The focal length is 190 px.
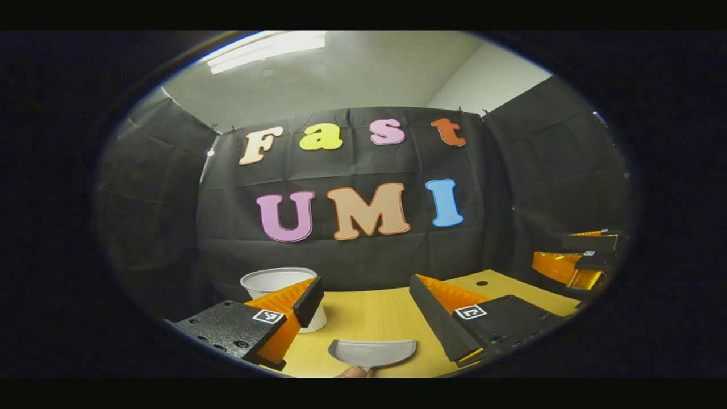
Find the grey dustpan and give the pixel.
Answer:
[372,352]

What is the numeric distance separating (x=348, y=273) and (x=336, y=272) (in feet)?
0.134

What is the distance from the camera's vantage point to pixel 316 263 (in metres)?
0.583

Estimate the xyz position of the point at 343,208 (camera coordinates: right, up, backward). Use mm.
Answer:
(-62, -1, -594)

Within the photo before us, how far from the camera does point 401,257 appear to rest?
58.5 centimetres

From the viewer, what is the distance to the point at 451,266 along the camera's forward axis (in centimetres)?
58.8

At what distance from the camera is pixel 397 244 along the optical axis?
58.7cm

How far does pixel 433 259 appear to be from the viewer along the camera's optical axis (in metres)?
0.587

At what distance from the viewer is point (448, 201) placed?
0.600m

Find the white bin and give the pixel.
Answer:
(278, 284)

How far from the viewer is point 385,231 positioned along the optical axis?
1.929 feet

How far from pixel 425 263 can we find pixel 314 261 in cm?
38.3

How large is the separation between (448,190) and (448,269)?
334mm

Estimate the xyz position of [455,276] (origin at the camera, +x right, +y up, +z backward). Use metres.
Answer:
(0.355, -0.299, -0.583)

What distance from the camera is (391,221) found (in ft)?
1.934

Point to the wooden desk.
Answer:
(369, 318)
